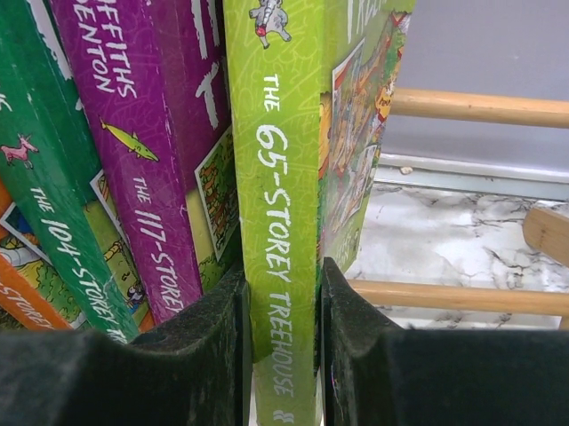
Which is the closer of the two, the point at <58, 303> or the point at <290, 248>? the point at <290, 248>
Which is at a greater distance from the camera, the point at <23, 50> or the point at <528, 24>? the point at <528, 24>
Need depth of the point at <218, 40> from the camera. 88 millimetres
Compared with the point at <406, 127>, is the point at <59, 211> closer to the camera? yes
